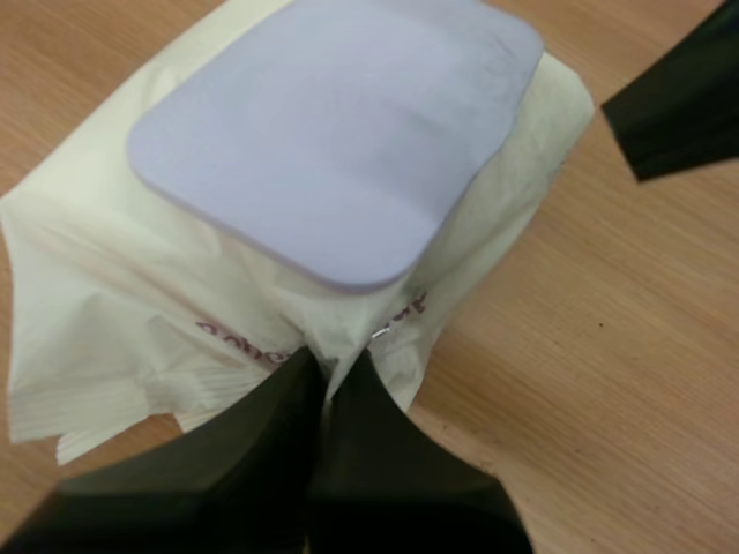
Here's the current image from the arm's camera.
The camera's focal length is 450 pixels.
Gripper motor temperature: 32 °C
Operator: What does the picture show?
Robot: Dark gripper fingers are at a white plastic bag with a flat, pale lavender rounded piece on top, on a wooden surface.
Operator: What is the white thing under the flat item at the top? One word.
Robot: Bag
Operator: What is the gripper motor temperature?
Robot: 32 °C
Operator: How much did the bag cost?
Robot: I can't tell its price from the photo.
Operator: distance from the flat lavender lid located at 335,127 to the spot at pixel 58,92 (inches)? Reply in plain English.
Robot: I get 6 in.
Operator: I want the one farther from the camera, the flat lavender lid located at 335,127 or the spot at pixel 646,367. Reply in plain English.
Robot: The spot at pixel 646,367 is more distant.
